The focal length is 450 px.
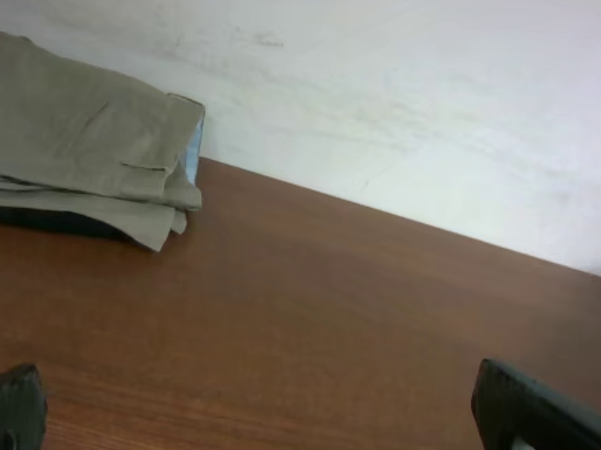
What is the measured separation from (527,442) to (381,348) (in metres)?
0.319

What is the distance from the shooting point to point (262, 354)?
1.103ft

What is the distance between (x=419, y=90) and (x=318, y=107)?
12.8 cm

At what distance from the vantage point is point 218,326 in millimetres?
345

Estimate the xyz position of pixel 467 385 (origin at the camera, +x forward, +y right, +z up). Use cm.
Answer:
(38.8, 14.1, -13.6)

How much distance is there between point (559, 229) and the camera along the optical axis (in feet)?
2.199

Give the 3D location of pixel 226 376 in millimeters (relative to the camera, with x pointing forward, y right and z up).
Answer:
(306, -52, -106)

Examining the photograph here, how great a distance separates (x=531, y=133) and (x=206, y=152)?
433mm

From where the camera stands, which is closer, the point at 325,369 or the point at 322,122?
the point at 325,369

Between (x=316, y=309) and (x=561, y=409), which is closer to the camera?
(x=561, y=409)

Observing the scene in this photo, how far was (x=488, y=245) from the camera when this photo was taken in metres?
0.674

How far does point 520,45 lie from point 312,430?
19.88 inches

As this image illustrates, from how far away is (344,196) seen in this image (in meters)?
0.645

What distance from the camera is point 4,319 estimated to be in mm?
280

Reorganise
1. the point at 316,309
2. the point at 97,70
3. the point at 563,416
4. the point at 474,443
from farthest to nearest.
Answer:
1. the point at 97,70
2. the point at 316,309
3. the point at 474,443
4. the point at 563,416

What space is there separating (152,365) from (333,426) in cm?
12.9

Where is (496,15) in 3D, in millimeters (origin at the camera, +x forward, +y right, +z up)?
(538, 227, 245)

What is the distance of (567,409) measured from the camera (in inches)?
2.88

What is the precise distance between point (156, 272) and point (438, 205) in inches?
16.92

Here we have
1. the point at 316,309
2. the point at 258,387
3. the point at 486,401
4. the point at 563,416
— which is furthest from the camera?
the point at 316,309

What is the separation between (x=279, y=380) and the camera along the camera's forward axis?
32.0 centimetres

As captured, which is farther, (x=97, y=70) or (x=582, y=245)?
(x=582, y=245)

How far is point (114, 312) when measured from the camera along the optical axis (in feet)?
1.046
